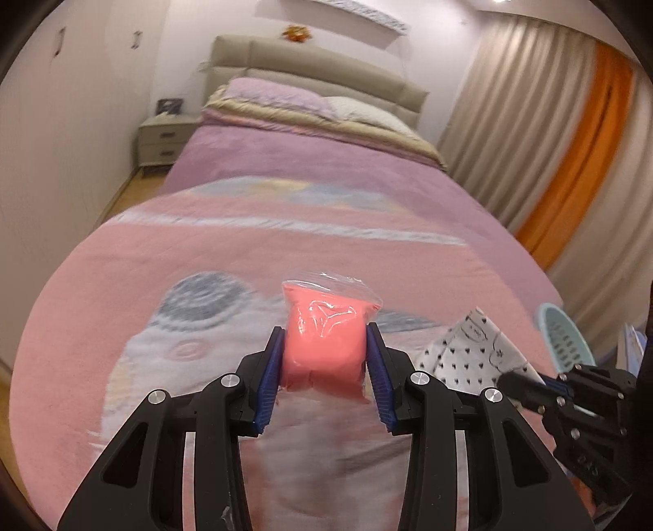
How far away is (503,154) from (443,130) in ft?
2.838

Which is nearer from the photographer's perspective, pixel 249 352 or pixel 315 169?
pixel 249 352

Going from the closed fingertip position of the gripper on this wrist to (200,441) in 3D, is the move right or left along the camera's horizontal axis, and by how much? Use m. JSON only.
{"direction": "left", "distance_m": 0.034}

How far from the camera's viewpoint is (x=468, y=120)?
181.8 centimetres

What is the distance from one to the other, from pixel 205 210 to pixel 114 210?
151.3 centimetres

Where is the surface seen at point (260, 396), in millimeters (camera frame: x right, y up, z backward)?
(-22, -41, -73)

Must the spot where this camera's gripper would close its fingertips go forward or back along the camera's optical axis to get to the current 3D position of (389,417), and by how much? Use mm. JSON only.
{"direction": "back", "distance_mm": 62}

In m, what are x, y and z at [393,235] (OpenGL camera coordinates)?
(0.079, 0.044, -0.292)

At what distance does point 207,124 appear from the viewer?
41.01 inches

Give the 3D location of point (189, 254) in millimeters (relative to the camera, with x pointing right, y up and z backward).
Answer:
(-115, 14, -186)

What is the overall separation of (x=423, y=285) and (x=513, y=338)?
0.134 meters

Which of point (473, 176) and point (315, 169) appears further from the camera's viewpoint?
point (473, 176)

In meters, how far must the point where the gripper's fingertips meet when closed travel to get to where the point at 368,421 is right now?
0.062

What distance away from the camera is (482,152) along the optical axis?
173.4cm

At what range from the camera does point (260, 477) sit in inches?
3.73

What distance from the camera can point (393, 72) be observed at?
166.7 cm

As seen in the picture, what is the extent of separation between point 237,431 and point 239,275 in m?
0.141

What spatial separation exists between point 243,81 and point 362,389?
170.4cm

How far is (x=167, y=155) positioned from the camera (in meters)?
1.402

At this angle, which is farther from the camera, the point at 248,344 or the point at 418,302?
the point at 418,302

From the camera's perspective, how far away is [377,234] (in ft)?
0.931

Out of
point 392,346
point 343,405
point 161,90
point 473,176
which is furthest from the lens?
point 473,176

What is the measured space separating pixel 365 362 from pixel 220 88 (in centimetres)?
174.7

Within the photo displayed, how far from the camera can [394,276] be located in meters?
0.244

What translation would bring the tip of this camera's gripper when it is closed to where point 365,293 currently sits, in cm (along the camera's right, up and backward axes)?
(3.3, 1.6, -8.2)

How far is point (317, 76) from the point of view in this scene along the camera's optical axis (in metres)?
1.464

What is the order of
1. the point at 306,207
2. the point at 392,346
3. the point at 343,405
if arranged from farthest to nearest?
the point at 306,207 > the point at 392,346 > the point at 343,405
